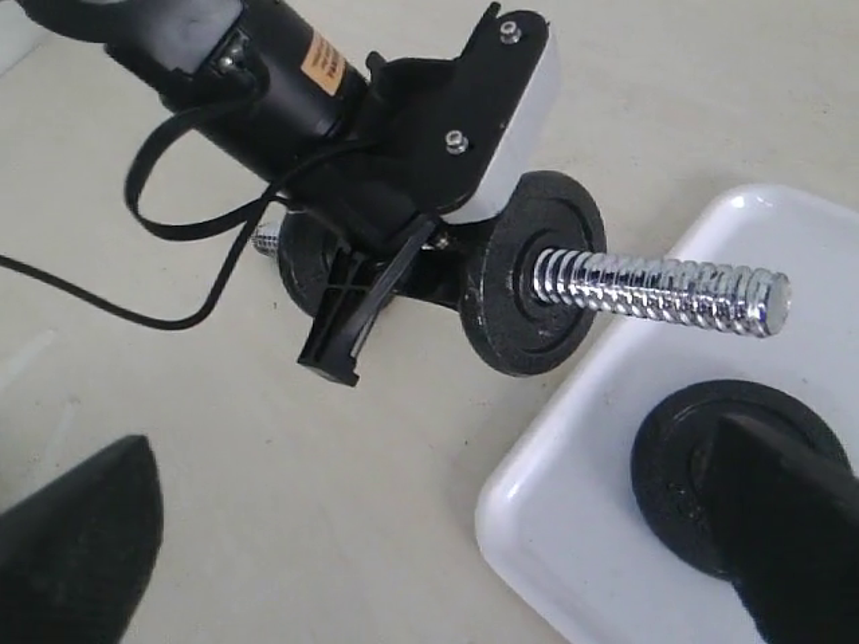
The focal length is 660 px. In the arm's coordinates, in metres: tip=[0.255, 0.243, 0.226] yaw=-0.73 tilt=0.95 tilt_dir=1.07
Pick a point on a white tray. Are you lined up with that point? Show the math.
White tray: at (565, 535)
Where the gripper would land if lowered straight down: (561, 617)
Gap right in the picture ≈ 0.006 m
Gap up in the picture ≈ 0.036 m
Picture right, in the arm's axes = (cos(yaw), sin(yaw)) = (cos(-0.73), sin(-0.73)) = (0.745, -0.667)
Picture up, in the arm's axes = (-sin(yaw), cos(yaw)) = (0.667, 0.745)
Move = gap right · picture right + gap up · picture up = 0.006 · (0.745, -0.667) + 0.036 · (0.667, 0.745) = (0.028, 0.023) m
Goal = tip + move = (0.255, 0.243) + (0.028, 0.023) = (0.283, 0.266) m
Distance to move = √(0.028² + 0.023²) = 0.036 m
Lined up (within 0.02 m)? 0.036 ≥ 0.02, so no
